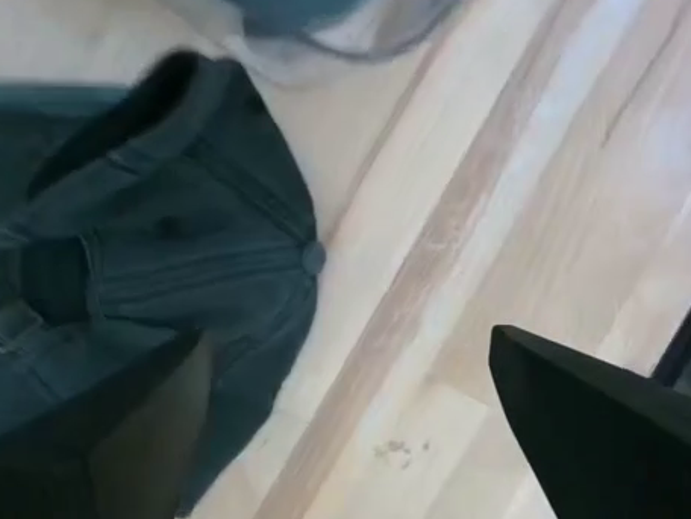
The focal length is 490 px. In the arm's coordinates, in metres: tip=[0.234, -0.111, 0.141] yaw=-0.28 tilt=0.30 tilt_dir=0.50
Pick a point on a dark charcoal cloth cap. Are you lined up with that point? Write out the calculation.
Dark charcoal cloth cap: pixel (81, 220)
Spot straight below the gripper: (263, 258)
Offset right in the picture ≈ -0.080 m
Offset up in the picture ≈ 0.021 m
Picture right, in the arm's axes = (cos(yaw), sin(yaw)) = (cos(-0.28), sin(-0.28)) = (0.961, -0.276)
Picture up, in the arm's axes = (-sin(yaw), cos(yaw)) = (0.276, 0.961)
Move = offset right × picture right + offset up × picture up = -0.080 × (0.961, -0.276) + 0.021 × (0.276, 0.961) = (-0.071, 0.042) m
New position = tip + move = (0.234, -0.111) + (-0.071, 0.042) = (0.163, -0.069) m
Distance to move = √((-0.071)² + 0.042²) = 0.082 m
Lined up (within 0.02 m)? 0.082 ≥ 0.02, so no
